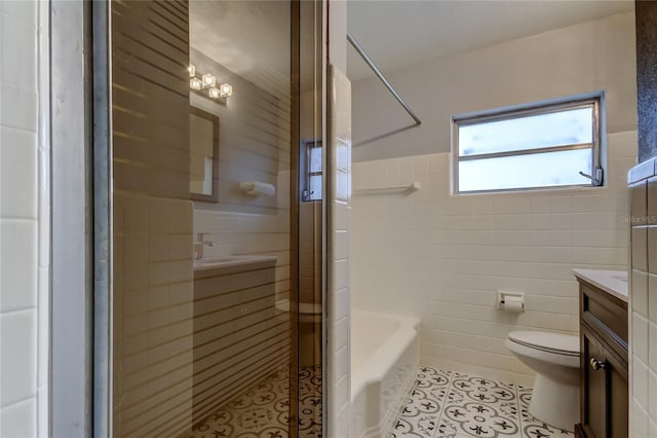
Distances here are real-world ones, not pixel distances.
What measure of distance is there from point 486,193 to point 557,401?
1302 mm

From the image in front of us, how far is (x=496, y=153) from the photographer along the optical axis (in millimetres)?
2387

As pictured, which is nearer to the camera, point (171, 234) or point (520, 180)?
point (171, 234)

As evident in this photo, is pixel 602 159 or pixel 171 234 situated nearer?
pixel 171 234

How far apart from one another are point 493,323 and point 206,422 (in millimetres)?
2045

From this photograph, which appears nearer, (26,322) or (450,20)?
(26,322)

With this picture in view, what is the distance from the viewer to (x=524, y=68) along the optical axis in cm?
221

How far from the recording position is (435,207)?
7.97ft

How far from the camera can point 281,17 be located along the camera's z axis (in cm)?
105

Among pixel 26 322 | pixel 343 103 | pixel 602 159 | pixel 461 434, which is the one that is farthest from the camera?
pixel 602 159

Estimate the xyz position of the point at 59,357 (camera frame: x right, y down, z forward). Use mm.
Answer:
(-440, 226, 514)

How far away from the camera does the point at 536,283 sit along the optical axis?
6.95 ft

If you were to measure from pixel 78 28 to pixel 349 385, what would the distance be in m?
1.23

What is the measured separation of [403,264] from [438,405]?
988mm

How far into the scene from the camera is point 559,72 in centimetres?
211

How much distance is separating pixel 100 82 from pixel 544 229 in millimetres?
2432

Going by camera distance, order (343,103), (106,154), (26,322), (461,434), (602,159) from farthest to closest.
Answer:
(602,159) → (461,434) → (343,103) → (106,154) → (26,322)

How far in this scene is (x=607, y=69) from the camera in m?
1.98

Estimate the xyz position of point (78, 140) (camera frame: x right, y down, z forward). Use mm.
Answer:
(-427, -134, 538)

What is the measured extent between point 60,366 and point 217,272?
37 cm

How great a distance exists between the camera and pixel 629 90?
1.93 m

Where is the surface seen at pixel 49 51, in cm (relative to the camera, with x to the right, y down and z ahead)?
(-45, -27, 51)

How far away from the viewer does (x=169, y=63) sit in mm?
741
